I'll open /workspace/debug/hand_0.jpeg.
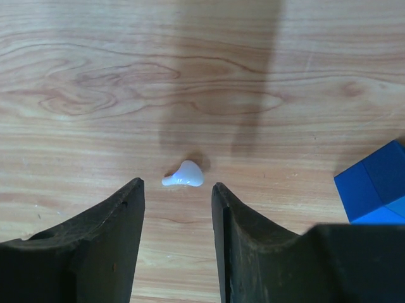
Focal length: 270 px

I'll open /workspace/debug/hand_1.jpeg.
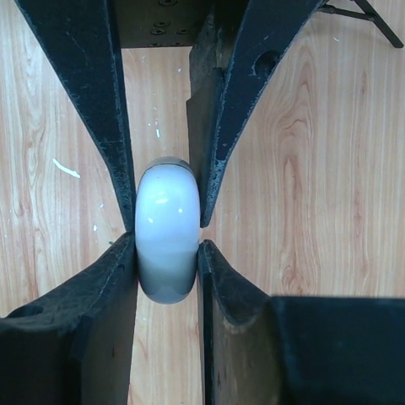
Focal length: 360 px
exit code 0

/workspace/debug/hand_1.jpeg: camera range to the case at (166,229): 118 mm
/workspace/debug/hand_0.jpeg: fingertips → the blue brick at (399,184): 109 mm
